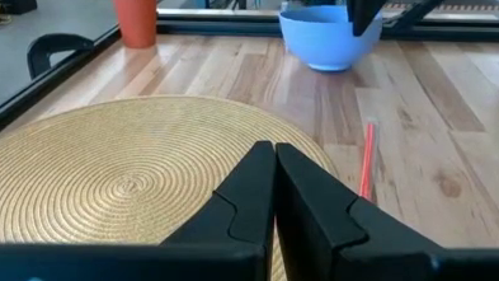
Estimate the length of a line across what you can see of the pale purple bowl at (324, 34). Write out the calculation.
Physical size: about 13.0 cm
Edges: (282, 35), (377, 40)
Size in the image = sqrt((377 - 282)^2 + (40 - 35)^2) = 95 px
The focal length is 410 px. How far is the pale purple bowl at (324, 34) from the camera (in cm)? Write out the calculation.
Distance = focal length * physical size / size in the image = 410 * 13.0 / 95 = 56.1 cm
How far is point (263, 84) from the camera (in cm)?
57.0
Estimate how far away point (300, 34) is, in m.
0.565
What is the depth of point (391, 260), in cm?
4.5
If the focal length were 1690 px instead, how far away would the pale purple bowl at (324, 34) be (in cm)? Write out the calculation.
Distance = focal length * physical size / size in the image = 1690 * 13.0 / 95 = 231.3 cm
